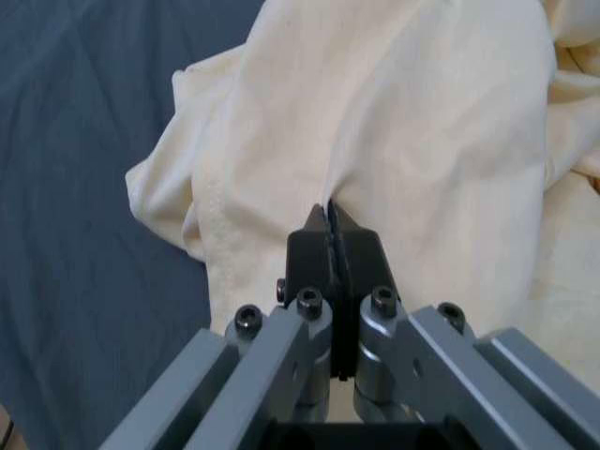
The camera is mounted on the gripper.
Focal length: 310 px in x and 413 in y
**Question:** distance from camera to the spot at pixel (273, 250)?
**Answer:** 15.9cm from the camera.

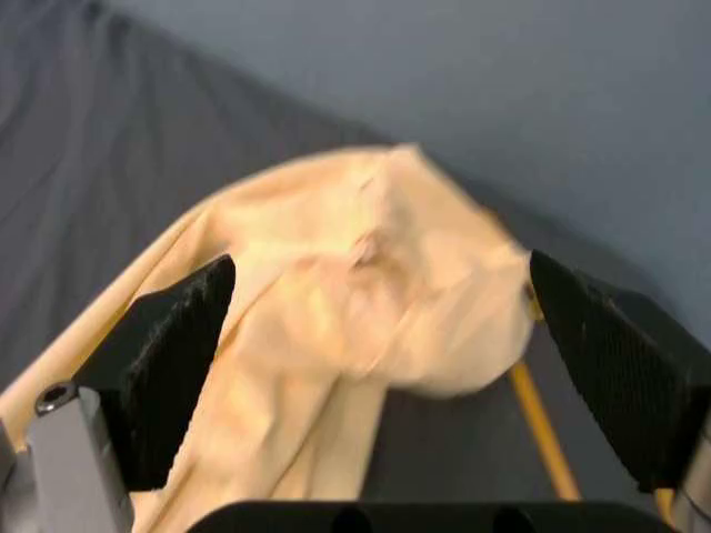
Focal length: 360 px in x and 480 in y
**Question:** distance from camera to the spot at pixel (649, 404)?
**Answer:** 7.7cm from the camera.

